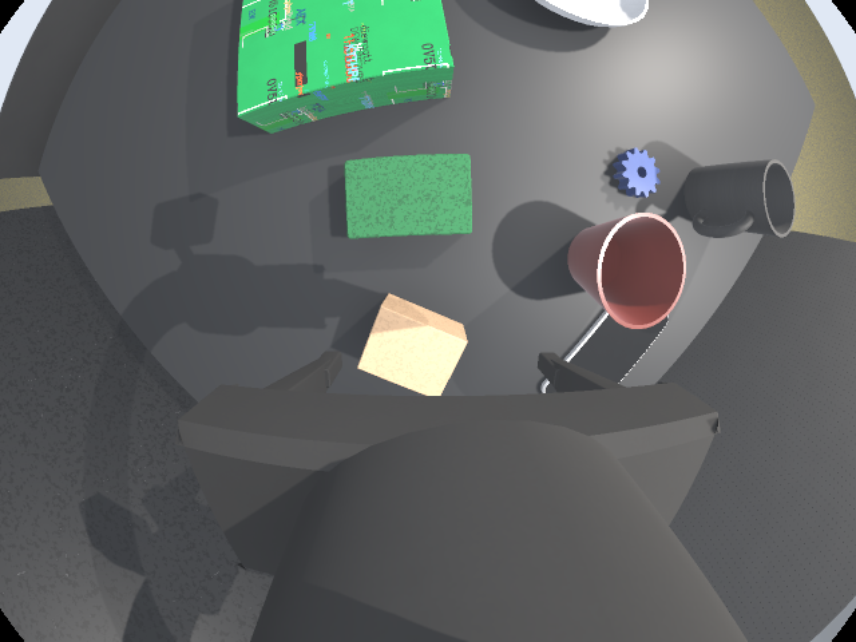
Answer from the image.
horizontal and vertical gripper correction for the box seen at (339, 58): 0.068m to the left, 0.197m up
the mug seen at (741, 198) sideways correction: 0.256m to the right
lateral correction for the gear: 0.172m to the right
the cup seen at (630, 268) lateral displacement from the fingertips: 0.175m to the right
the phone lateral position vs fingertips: 0.173m to the right
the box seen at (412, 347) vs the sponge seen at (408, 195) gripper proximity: The box
